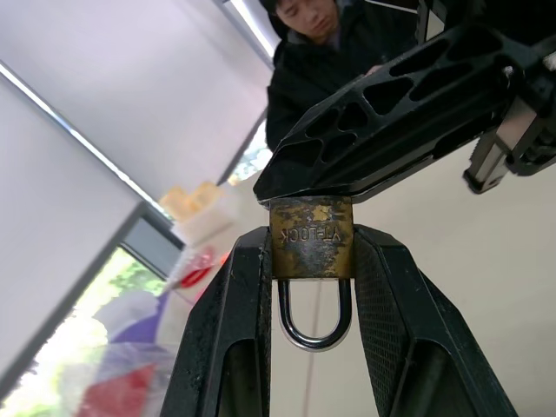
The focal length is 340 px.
Input: Compute the depth of the spot at <55, 177> in camera coordinates. Answer in millimetres. Just the number.
Output: 831
Input: Camera distance of the brass padlock at <310, 237> in millimetres? Just the number.
Output: 91
Input: Is it the spot at <95, 181> or the spot at <248, 380> that's closer to the camera?
Output: spot at <248, 380>
